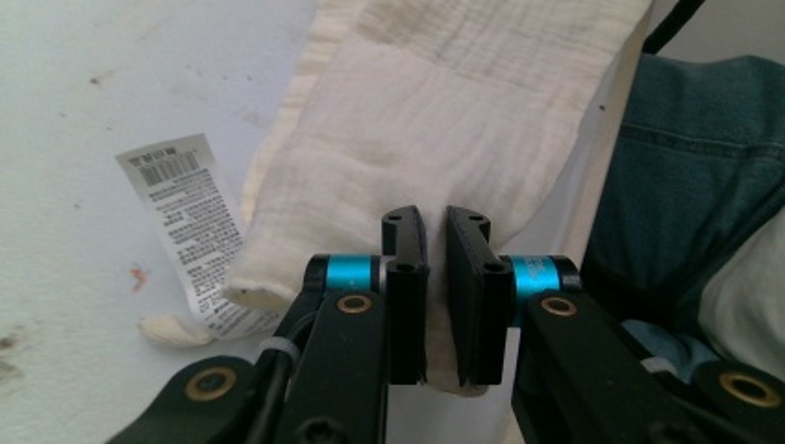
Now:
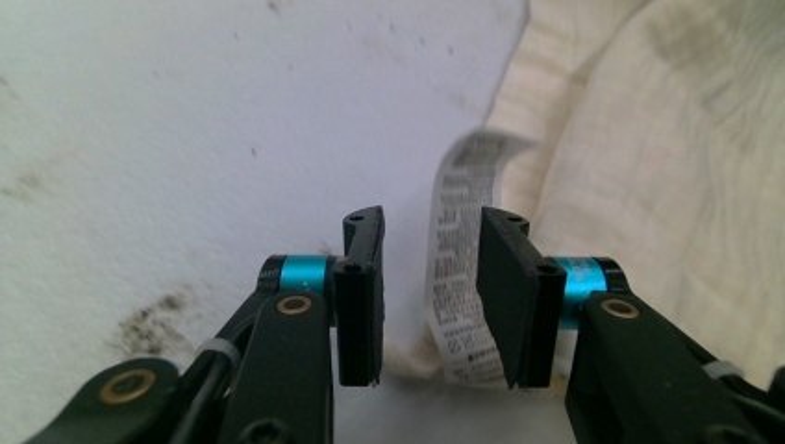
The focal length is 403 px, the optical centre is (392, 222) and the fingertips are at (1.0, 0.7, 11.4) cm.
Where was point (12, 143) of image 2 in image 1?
out of view
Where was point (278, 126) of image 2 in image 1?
[99, 180]
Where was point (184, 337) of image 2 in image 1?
[15, 367]
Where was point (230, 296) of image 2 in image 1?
[57, 326]
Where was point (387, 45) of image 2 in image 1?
[194, 88]
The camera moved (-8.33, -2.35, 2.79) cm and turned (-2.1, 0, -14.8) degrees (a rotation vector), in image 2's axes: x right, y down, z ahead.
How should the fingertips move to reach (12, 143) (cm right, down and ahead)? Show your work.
Match in image 1: out of view, so can't triangulate
Estimated depth ≈ 14.4 cm
Right of the camera = (x - centre x) * depth / focal length = (12 - 392) * 14.4 / 403 = -13.6 cm
Down from the camera = (y - centre y) * depth / focal length = (143 - 222) * 14.4 / 403 = -2.8 cm
From the fingertips = (right, down, depth) - fingertips = (-13.6, -2.8, 14.4) - (1.0, 0.7, 11.4) = (-14.6, -3.5, 3.0) cm
Between the fingers? no
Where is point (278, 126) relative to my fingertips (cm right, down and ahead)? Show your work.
Match in image 1: (99, 180)
Lens distortion: small
Without the rotation = (99, 180) rotated by (2.1, 0, 14.8) degrees = (119, 91)
Shift in x = 119 - 278 = -159 px
Pixels from centre = 119 - 392 = -273 px
Depth = (focal length * move right - pixels from centre * move ahead) / shift = (403 * (-8.33) - (-273) * 2.79) / (-159) = (-3356.99 - (-761.67)) / (-159) = -2595.32 / (-159) = 16.3 cm
Right of the camera = (x - centre x) * depth / focal length = (278 - 392) * 16.3 / 403 = -4.6 cm
Down from the camera = (y - centre y) * depth / focal length = (126 - 222) * 16.3 / 403 = -3.9 cm
From the fingertips = (right, down, depth) - fingertips = (-4.6, -3.9, 16.3) - (1.0, 0.7, 11.4) = (-5.6, -4.6, 4.9) cm
Between the fingers? no
